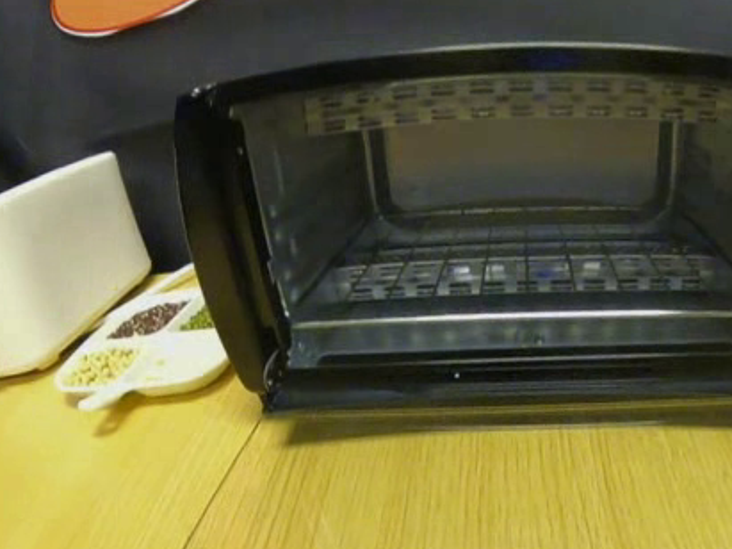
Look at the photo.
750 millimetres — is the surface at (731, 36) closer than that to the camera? yes
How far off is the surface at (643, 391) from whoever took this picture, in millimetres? 238 millimetres
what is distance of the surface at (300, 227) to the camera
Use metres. 0.326 metres
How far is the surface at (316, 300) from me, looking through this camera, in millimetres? 327 millimetres
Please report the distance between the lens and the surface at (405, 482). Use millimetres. 243 millimetres
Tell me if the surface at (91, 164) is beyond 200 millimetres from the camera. yes
